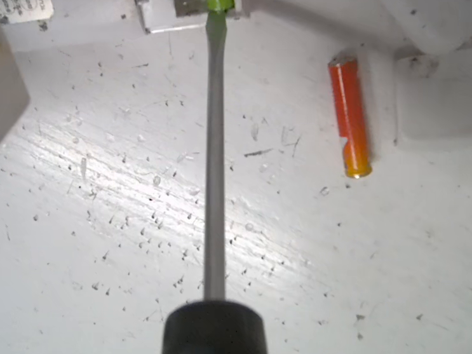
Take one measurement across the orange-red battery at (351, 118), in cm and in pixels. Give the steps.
Actual size: about 4.4 cm
Edge pixels: (341, 53), (361, 177)
Size in pixels = sqrt((361 - 341)^2 + (177 - 53)^2) = 126 px
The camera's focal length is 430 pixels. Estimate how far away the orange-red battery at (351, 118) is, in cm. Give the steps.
Depth = focal length * actual size / size in pixels = 430 * 4.4 / 126 = 15.0 cm
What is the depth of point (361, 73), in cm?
16.0
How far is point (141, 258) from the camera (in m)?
0.201
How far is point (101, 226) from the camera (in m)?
0.199
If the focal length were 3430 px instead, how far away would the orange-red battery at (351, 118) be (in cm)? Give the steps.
Depth = focal length * actual size / size in pixels = 3430 * 4.4 / 126 = 119.8 cm
